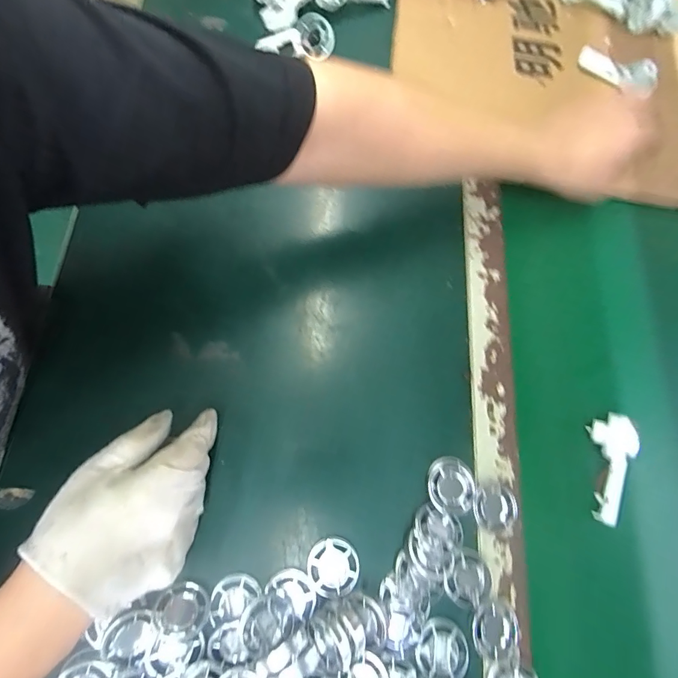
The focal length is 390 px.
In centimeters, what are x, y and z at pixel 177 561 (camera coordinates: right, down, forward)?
(-11.2, 15.3, 27.1)

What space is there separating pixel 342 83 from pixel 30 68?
0.175 metres

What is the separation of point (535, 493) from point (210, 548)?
31.2 cm

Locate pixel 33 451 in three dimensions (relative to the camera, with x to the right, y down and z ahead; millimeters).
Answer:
(-255, 94, 329)

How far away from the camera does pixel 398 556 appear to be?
0.311m

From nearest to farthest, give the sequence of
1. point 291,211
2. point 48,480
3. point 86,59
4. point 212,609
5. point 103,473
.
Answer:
point 86,59 < point 103,473 < point 212,609 < point 48,480 < point 291,211

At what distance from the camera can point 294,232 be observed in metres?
0.409

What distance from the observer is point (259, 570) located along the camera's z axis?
12.08 inches

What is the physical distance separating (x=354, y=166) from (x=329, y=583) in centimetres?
32.2

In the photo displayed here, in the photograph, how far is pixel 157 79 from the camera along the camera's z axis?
8.13 inches

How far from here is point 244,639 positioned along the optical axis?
0.909 ft

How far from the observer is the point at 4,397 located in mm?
291

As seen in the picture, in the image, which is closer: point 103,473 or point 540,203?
point 103,473

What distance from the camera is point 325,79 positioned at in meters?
0.260

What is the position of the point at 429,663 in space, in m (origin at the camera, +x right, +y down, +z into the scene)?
(0.067, 0.240, 0.292)

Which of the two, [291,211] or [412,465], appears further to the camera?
[291,211]

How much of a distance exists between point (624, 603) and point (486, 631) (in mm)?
127

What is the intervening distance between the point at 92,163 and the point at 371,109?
18.1cm

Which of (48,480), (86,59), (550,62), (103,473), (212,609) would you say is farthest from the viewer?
(550,62)

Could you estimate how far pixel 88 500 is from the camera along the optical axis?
0.246 meters

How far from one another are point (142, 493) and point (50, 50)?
9.38 inches

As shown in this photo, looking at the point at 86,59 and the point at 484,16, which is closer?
the point at 86,59

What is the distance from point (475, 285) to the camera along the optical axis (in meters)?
0.402
